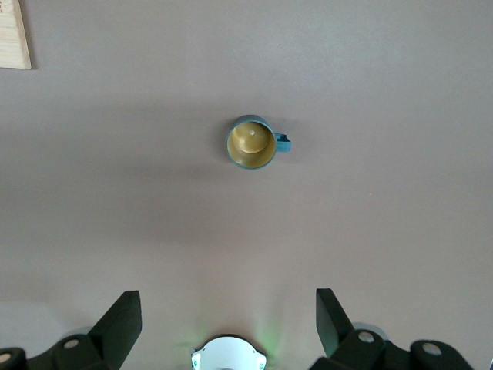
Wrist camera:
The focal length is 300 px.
- How far apart sideways are the gripper tips and the handle located at (283, 142), and in what direction, in cm? Number only. Positive means right.
= +7.4
- what sideways move puts the gripper in line with the cup located at (252, 142), in cm? Number only. Use signs: + is right.
= +2.2
- Does the hand have to go higher or lower in its camera image to point at the handle located at (283, 142)?
= up
- Looking through the gripper camera, what's the vertical distance between the gripper's aim line and the cup located at (252, 142), in cm? Number only. Use signs: + is up.
= +9.6
- How far in front of the tool tip does the handle located at (283, 142) sit along the gripper's axis, ignoring sideways offset, in cm? Number only.
= 36.0
